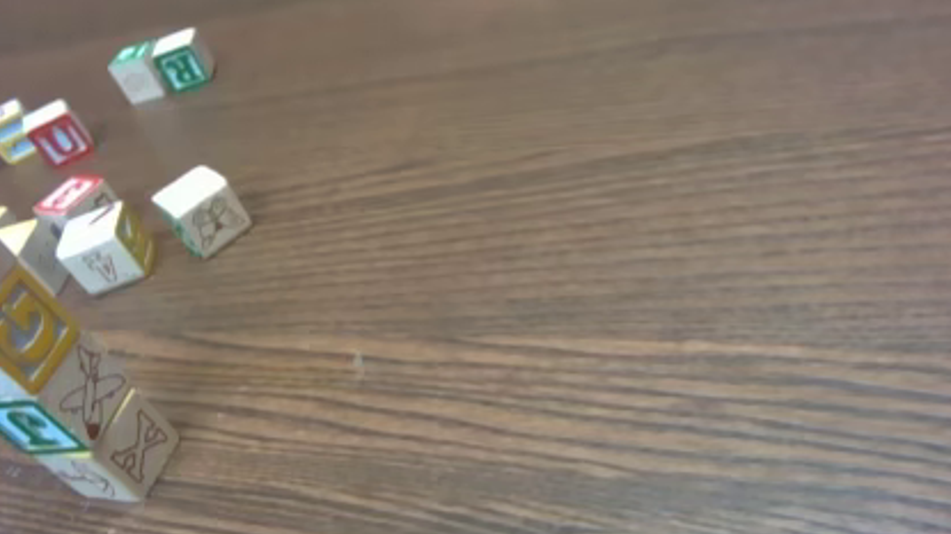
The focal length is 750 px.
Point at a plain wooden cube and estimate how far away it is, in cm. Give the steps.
Position in the image: (198, 202)
Opposite edges: (180, 176), (227, 244)
Span in the image = √((227 − 180)² + (244 − 176)²) = 83 px
Actual span ≈ 4.0 cm
Distance from the camera = focal length × actual span ÷ span in the image = 750 × 4.0 ÷ 83 = 36.1 cm
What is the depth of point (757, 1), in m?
0.399
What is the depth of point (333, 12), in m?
0.571
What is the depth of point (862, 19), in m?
0.358
